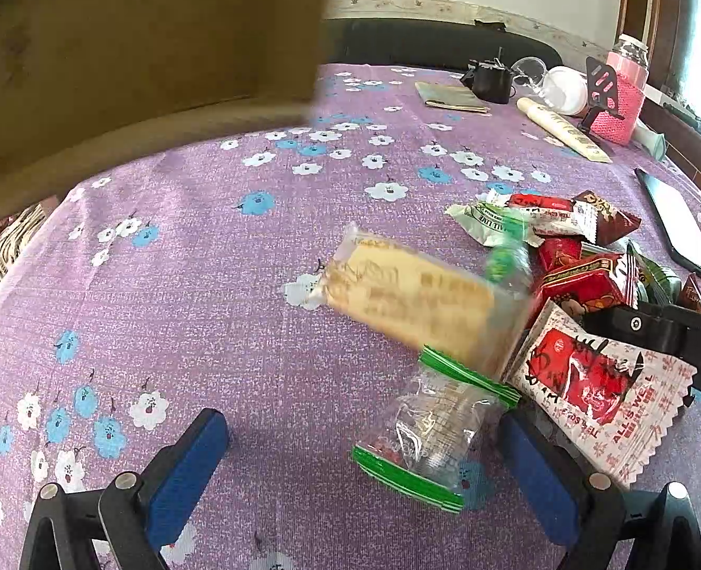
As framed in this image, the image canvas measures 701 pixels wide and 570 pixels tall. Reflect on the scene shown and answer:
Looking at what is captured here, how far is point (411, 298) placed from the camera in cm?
12.9

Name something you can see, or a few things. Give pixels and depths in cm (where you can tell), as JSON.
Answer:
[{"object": "white-and-red packet", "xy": [594, 375], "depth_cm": 8.3}, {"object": "brown cardboard box", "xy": [131, 43]}, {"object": "pale biscuit packet", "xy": [416, 296], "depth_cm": 12.9}]

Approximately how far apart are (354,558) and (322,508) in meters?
0.02

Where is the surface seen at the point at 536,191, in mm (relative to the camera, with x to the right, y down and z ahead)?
(142, -76, 213)

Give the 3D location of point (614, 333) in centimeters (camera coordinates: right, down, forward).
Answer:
(10.4, 1.6, 9.4)

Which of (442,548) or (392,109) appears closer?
(442,548)

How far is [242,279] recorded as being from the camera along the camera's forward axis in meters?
0.16

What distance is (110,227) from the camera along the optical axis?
8.03 inches

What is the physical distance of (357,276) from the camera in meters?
0.14

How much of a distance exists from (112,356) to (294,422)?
0.10 meters

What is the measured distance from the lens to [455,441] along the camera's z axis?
9.5cm

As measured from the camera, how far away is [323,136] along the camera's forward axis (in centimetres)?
26.8

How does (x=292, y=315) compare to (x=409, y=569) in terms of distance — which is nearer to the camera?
(x=409, y=569)

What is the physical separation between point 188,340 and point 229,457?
5.9cm

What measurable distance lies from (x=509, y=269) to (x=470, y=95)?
368 mm

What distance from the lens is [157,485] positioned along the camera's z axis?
0.06 metres

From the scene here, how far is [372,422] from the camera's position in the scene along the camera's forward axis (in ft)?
0.36

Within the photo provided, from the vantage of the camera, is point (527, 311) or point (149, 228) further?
point (149, 228)
